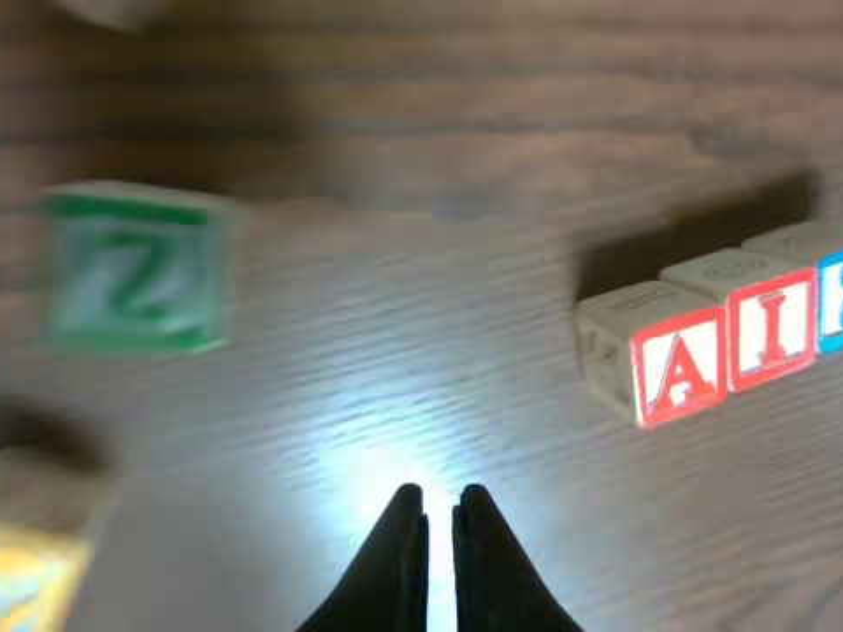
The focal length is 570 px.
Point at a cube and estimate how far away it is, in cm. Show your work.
Position in the image: (648, 325)
Opposite edges: (585, 371), (722, 337)
Apparent size = √((722 − 585)² + (371 − 337)²) = 141 px
True size ≈ 3.9 cm
Distance = focal length × true size / apparent size = 570 × 3.9 / 141 = 15.8 cm
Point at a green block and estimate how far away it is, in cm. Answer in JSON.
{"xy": [137, 236], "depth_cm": 10.8}
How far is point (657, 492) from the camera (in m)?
0.205
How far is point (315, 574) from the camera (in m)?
0.175
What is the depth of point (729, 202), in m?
0.178
